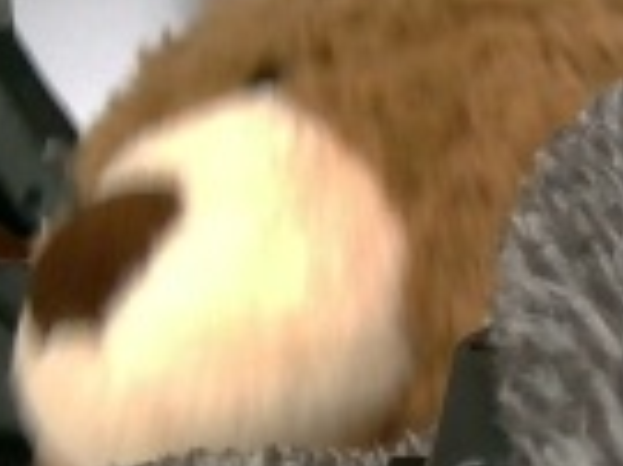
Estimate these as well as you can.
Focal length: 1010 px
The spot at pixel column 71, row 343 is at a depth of 14 cm.
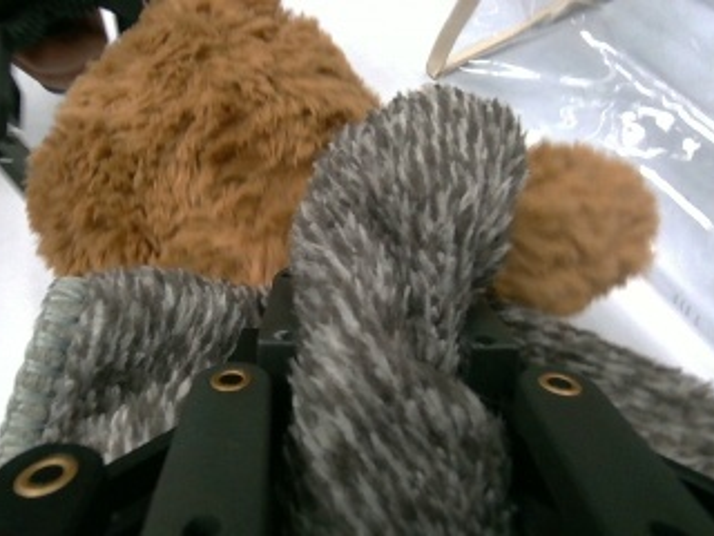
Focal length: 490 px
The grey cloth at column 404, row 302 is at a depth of 8 cm.
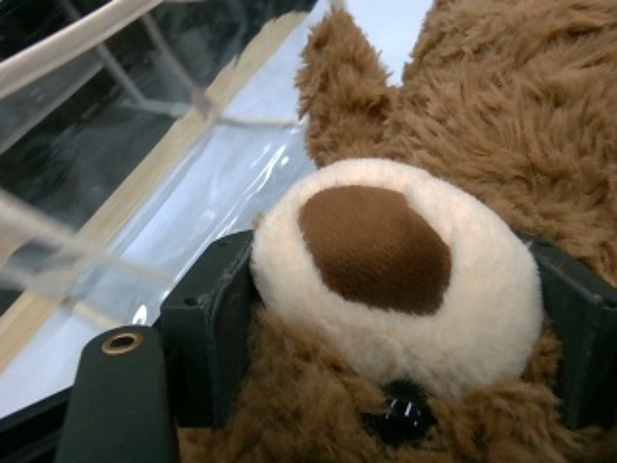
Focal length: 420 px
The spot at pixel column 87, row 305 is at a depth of 38 cm.
